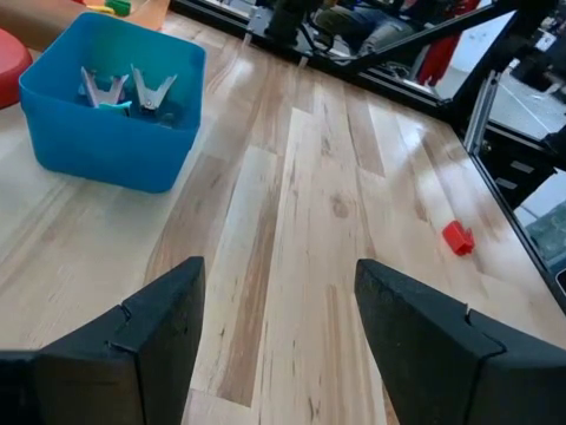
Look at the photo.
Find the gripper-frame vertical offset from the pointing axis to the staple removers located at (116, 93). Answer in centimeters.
Up 4.1 centimeters

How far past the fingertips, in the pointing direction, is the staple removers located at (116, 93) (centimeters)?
Around 29.9 centimeters

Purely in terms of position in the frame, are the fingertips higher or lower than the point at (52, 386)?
Higher

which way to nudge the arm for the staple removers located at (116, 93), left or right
Left

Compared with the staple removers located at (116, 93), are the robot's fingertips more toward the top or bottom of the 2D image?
Bottom

